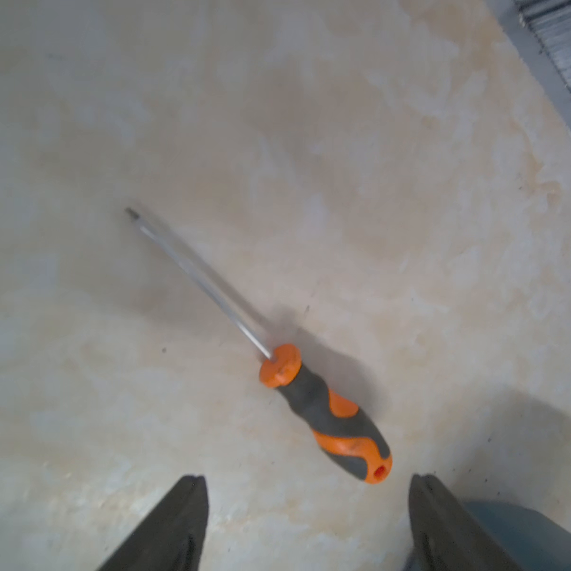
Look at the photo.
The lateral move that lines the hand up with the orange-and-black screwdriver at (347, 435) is 2.1 centimeters right.
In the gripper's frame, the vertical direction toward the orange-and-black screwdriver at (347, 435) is down.
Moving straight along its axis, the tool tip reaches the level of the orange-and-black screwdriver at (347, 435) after 3.4 centimeters.
